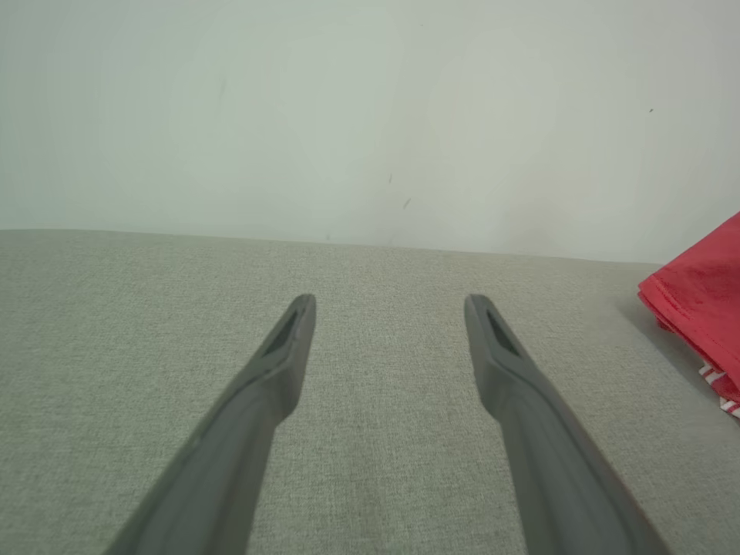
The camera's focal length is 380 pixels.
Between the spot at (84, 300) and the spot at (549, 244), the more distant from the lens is the spot at (549, 244).
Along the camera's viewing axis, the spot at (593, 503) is 5.3 centimetres out.
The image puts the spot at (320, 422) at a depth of 20.8 centimetres.
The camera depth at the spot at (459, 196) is 58.7 centimetres.
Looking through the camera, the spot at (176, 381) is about 22.1 centimetres away.
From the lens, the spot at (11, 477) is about 16.7 centimetres away.
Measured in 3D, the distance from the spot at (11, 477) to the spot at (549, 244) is 70.4 centimetres.
